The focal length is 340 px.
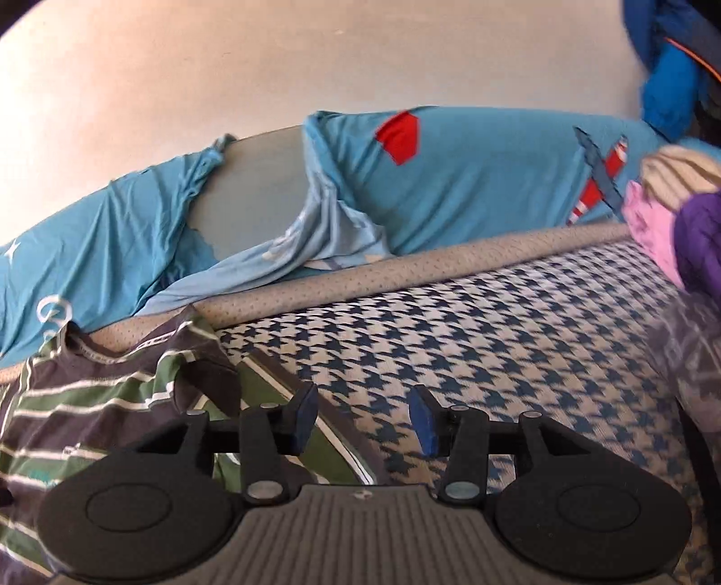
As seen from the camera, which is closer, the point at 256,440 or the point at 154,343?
the point at 256,440

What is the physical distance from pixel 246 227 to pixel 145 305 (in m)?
0.144

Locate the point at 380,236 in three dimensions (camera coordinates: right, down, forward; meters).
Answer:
(0.018, -0.078, 0.337)

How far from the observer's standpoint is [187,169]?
295mm

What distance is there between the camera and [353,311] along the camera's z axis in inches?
12.13

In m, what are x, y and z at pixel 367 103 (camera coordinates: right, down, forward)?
(0.006, -0.261, 0.362)

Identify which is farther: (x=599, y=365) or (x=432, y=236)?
(x=432, y=236)

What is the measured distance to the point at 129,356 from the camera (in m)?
0.281

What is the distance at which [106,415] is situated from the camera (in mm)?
219

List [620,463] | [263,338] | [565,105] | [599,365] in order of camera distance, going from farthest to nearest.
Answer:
[565,105] > [263,338] > [599,365] > [620,463]

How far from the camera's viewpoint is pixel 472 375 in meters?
0.229

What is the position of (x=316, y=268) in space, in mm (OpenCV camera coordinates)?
(-47, -45, 335)

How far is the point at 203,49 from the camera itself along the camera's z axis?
0.930 feet

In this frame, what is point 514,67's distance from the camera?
35.3 cm

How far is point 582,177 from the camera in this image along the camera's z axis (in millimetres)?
358

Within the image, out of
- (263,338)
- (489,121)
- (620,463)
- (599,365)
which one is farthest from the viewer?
(489,121)

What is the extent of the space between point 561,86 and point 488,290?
0.393 metres

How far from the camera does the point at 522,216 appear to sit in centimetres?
36.1

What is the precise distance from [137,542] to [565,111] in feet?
1.841

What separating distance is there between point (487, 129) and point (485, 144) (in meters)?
0.021

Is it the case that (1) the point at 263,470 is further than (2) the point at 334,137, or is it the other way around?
(2) the point at 334,137

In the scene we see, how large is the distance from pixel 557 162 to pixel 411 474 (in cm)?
40.2

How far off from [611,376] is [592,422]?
4.9 cm
